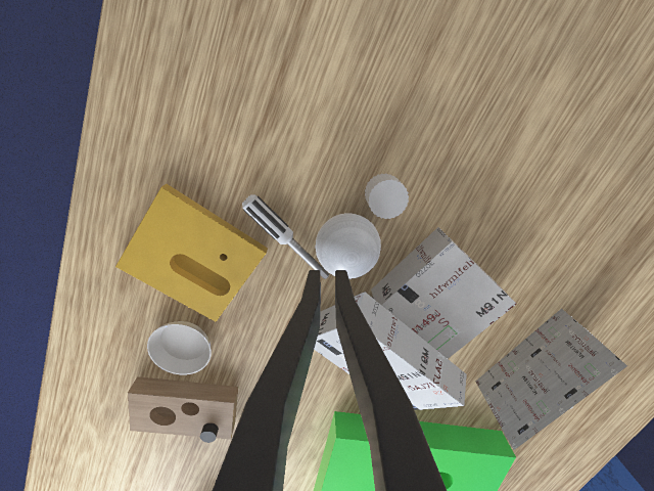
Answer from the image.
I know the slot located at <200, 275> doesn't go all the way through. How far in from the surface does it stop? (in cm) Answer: 1.1
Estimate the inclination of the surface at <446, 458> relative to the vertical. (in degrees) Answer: 90
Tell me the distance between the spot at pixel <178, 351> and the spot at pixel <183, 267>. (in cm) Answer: 10.0
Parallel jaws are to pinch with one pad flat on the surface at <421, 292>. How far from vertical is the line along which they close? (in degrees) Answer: 0
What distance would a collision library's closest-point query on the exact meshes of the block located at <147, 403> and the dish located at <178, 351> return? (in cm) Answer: 2.5
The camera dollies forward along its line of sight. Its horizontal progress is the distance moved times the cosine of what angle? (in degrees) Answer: 67
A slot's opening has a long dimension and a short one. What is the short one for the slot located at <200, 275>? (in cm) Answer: 2.1
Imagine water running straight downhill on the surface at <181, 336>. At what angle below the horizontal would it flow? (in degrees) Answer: 0
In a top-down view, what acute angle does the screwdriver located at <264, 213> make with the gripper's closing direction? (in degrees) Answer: 48
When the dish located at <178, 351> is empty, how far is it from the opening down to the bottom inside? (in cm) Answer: 1.4
